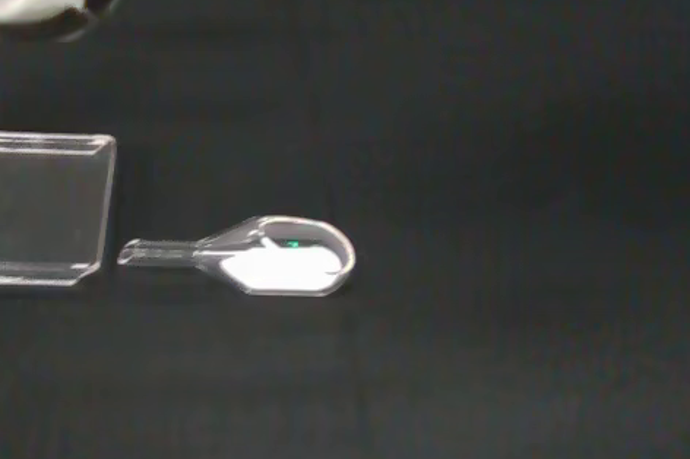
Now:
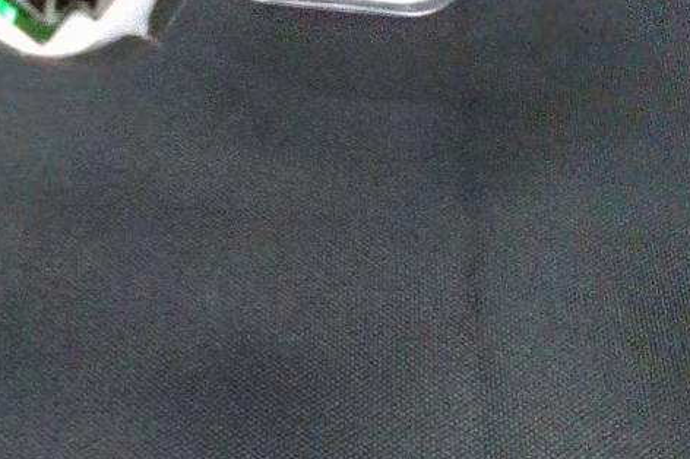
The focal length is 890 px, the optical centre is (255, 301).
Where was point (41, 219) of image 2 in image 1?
[182, 395]
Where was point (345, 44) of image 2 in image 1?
[296, 306]
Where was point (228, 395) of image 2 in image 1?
[273, 456]
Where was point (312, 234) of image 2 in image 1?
[295, 390]
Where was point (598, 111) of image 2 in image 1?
[405, 328]
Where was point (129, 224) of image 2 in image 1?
[219, 393]
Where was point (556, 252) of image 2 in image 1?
[393, 388]
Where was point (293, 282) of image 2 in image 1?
[291, 410]
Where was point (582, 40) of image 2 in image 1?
[395, 296]
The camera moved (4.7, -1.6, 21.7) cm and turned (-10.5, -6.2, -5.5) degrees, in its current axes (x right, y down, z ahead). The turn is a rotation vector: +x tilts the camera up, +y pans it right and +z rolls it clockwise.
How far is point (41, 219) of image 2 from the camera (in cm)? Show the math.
Same point in image 1: (182, 395)
Lens distortion: small
Corrected for the turn = (182, 395) rotated by (10.5, 6.2, 5.5) degrees = (278, 229)
Shift in x = 278 − 41 = 237 px
Pixels from centre = 278 − 255 = 23 px
Depth = (focal length × move right − pixels from centre × move ahead) / shift = (890 × 4.7 − 23 × 21.7) / 237 = (4183 − 499.1) / 237 = 3683.9 / 237 = 15.5 cm
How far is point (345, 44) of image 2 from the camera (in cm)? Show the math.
Same point in image 1: (296, 306)
Lens distortion: small
Corrected for the turn = (296, 306) rotated by (10.5, 6.2, 5.5) degrees = (402, 149)
Shift in y = 149 − 44 = 105 px
Pixels from centre = 149 − 301 = -152 px
Depth = (focal length × move down − pixels from centre × move ahead) / shift = (890 × (-1.6) − (-152) × 21.7) / 105 = (-1424 − (-3298.4)) / 105 = 1874.4 / 105 = 17.9 cm
